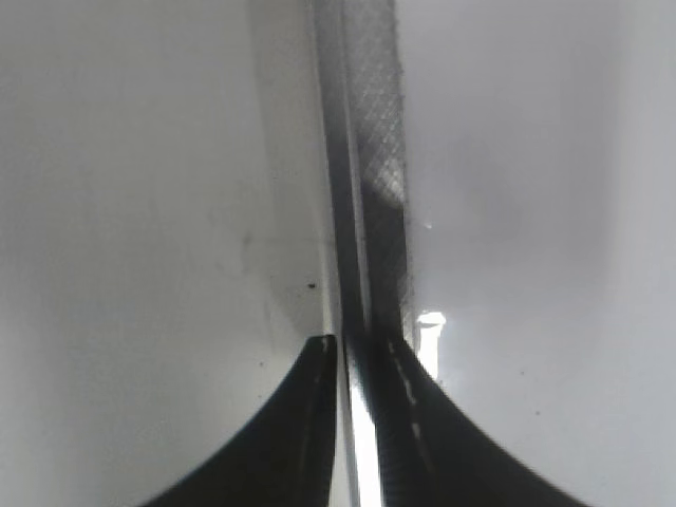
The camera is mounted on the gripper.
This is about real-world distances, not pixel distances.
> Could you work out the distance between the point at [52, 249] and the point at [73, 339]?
22 mm
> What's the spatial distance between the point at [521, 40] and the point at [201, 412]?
110 mm
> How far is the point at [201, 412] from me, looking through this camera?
128 mm
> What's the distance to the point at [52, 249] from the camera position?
115 mm
